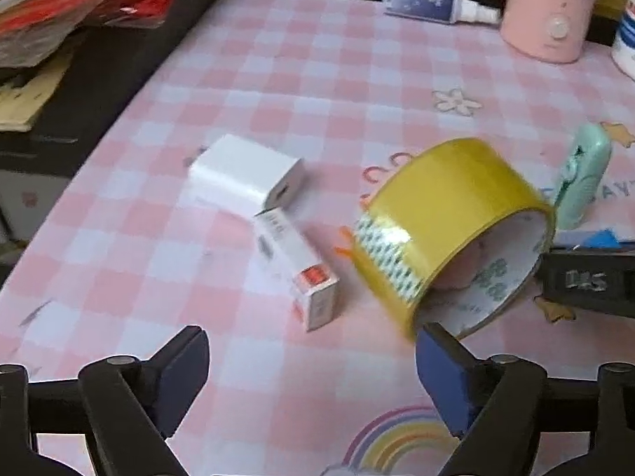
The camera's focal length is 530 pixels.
Does the tape roll fall inside the left half of the frame? no
Would pulling the tape roll to the right bring it closer to the centre of the photo? no
Would the lens need a longer focus distance for the tape roll than for the white charger? no
